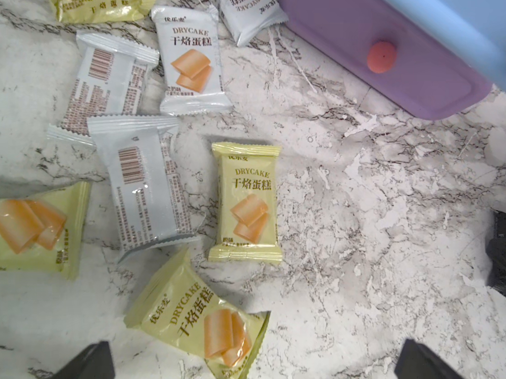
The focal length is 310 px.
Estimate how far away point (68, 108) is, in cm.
18.8
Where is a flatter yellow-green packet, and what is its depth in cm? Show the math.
Location: (179, 311)
Endpoints: (150, 282), (253, 360)
Size in the image = √((253 − 150)² + (360 − 282)²) = 129 px
True size ≈ 7.7 cm
Distance from the camera = focal length × true size / size in the image = 310 × 7.7 / 129 = 18.5 cm
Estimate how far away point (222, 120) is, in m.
0.242
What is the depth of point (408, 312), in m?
0.264
